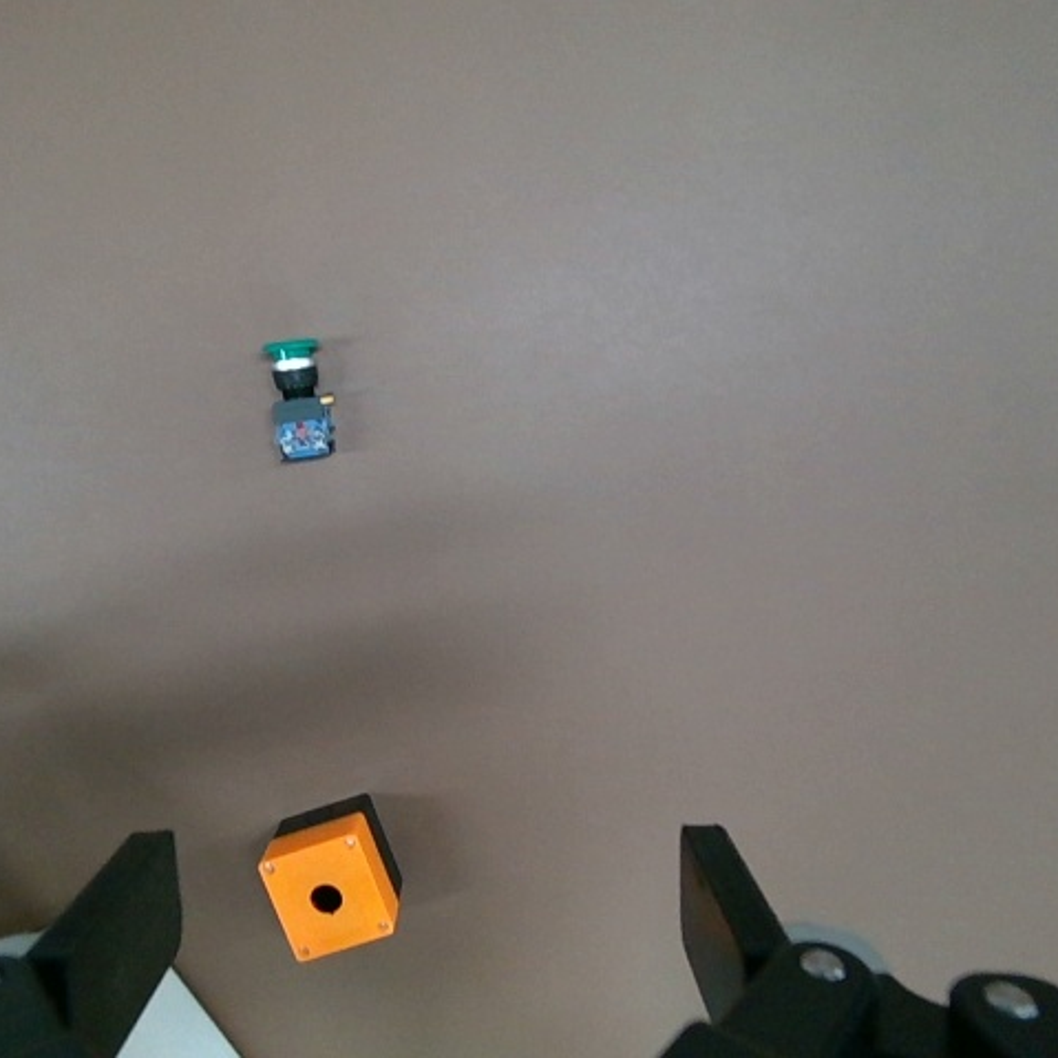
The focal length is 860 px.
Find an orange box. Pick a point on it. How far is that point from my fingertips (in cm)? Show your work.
Where the fingertips would meet: at (430, 842), depth ~ 16.4 cm
Orange box: at (332, 875), depth ~ 57.5 cm
Ahead = object depth - fingertip depth = 57.5 - 16.4 = 41.1 cm
Right of the fingertips ~ -9.3 cm
Down from the fingertips ~ 17.3 cm
Total distance = sqrt(ahead**2 + right**2 + down**2) = sqrt(41.1**2 + (-9.3)**2 + 17.3**2) = 45.6 cm
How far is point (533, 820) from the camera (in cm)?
63.5
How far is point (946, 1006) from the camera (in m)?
0.101
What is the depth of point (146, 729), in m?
0.625
